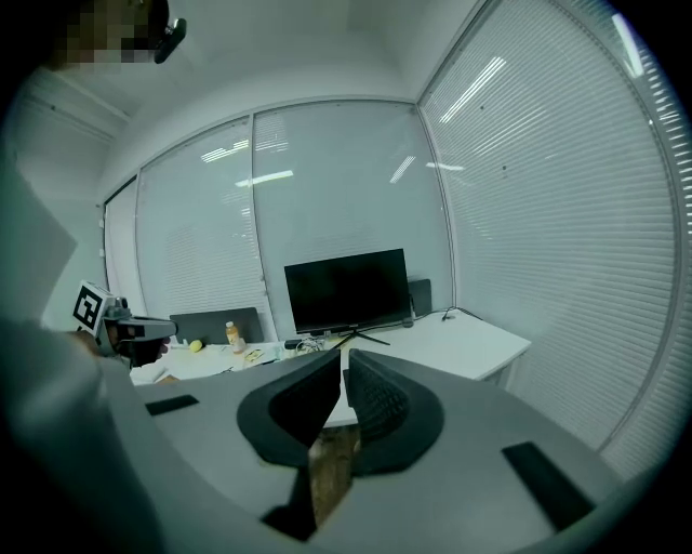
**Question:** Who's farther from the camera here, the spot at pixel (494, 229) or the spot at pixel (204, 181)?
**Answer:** spot at pixel (204, 181)

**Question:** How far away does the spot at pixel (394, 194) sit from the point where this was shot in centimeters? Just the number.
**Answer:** 96.3

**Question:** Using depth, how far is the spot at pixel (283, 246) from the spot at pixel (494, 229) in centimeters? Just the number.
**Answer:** 116.9

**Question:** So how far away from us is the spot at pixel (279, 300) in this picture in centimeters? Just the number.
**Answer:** 94.7

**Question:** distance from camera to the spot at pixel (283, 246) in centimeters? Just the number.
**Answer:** 92.7

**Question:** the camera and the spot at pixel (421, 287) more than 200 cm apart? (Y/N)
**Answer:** N.

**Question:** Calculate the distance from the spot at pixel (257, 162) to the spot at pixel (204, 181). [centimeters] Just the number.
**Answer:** 41.9

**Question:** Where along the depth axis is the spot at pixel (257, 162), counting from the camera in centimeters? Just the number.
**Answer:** 86.5

